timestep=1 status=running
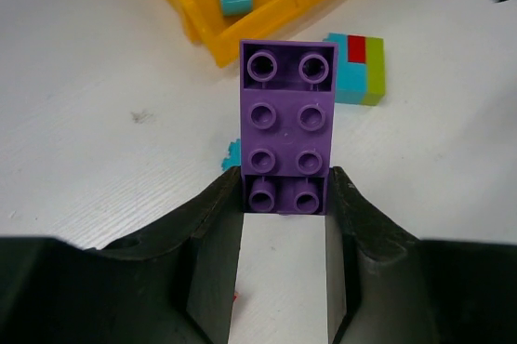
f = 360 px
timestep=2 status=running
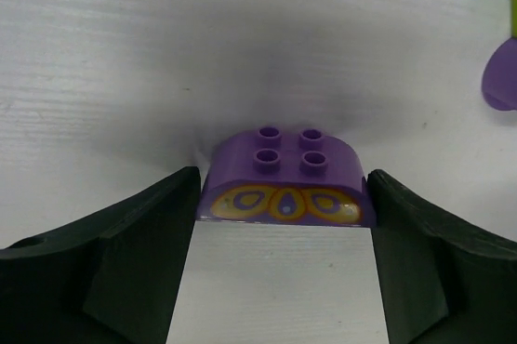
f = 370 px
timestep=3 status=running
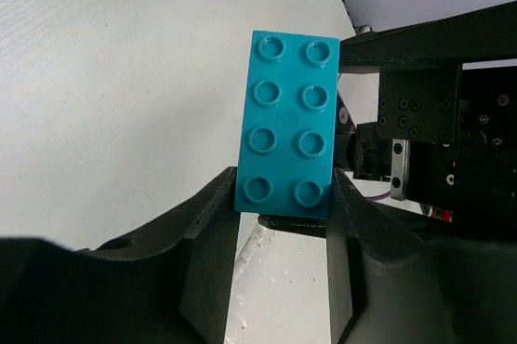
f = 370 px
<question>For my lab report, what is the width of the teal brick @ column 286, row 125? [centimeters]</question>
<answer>3.3 centimetres</answer>
